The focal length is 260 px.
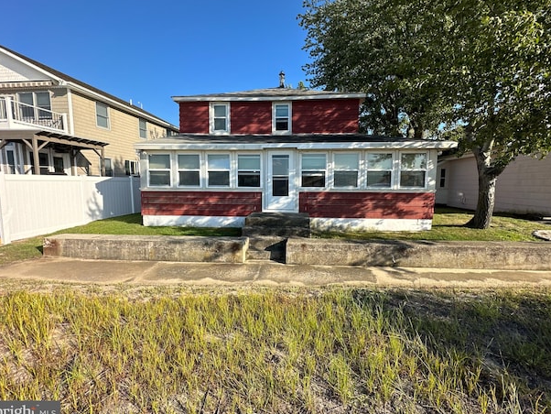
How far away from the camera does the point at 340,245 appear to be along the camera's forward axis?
5487 millimetres

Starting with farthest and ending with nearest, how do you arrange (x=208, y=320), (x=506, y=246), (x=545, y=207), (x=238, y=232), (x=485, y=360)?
(x=545, y=207)
(x=238, y=232)
(x=506, y=246)
(x=208, y=320)
(x=485, y=360)

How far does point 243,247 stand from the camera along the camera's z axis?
225 inches

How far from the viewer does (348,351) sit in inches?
103

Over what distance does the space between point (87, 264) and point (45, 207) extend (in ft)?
15.0

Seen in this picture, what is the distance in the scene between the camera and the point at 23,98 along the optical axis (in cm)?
1391

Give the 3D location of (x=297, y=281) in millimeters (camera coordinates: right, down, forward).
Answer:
(390, 1332, 4632)

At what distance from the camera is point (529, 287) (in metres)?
4.32

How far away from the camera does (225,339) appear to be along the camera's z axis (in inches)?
112

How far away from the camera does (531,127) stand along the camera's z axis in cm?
584

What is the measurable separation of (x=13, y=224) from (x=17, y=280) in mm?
4064

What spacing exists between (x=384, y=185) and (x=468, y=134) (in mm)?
3535

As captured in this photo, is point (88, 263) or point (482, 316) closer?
point (482, 316)

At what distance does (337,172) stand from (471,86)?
4.32 m

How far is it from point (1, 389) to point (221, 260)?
146 inches

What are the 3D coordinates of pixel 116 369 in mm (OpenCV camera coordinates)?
(-1424, 1458, 2376)

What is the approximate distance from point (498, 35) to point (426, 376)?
622 centimetres

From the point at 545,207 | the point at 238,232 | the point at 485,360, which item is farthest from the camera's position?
the point at 545,207

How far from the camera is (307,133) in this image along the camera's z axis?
11043 millimetres

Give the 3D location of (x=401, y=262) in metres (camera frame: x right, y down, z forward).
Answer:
(2.66, 1.17, 5.40)

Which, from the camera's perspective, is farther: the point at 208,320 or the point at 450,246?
the point at 450,246

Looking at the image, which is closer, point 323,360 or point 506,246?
point 323,360

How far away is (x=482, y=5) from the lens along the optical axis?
568 centimetres
